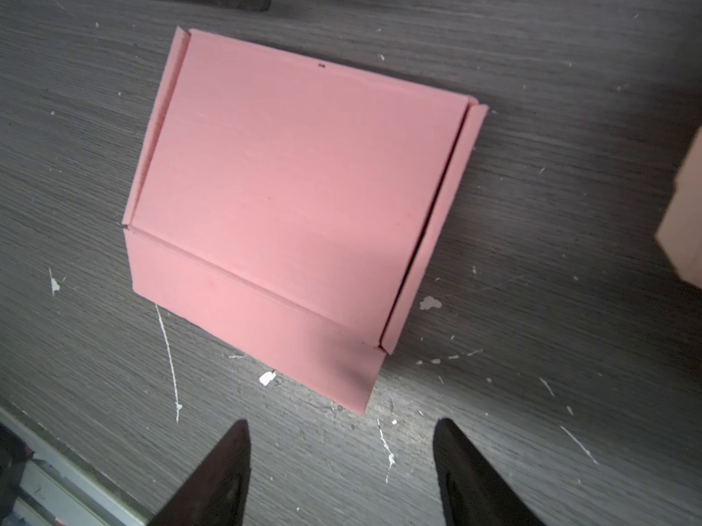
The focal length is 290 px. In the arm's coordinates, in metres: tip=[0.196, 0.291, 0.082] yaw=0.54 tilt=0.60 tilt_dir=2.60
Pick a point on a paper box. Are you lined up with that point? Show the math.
Paper box: pixel (303, 161)
Going straight down, the gripper lands at: (366, 392)
Error right in the picture ≈ -0.025 m
Error up in the picture ≈ 0.094 m
Picture right, in the arm's axes = (cos(yaw), sin(yaw)) = (cos(0.54), sin(0.54)) = (0.858, 0.514)
Picture up, in the arm's axes = (-sin(yaw), cos(yaw)) = (-0.514, 0.858)
Move = error right · picture right + error up · picture up = -0.025 · (0.858, 0.514) + 0.094 · (-0.514, 0.858) = (-0.070, 0.068) m
Target = tip + move = (0.196, 0.291) + (-0.070, 0.068) = (0.126, 0.359) m
Length of the move = √((-0.070)² + 0.068²) = 0.098 m
Lined up (within 0.02 m)? 0.098 ≥ 0.02, so no
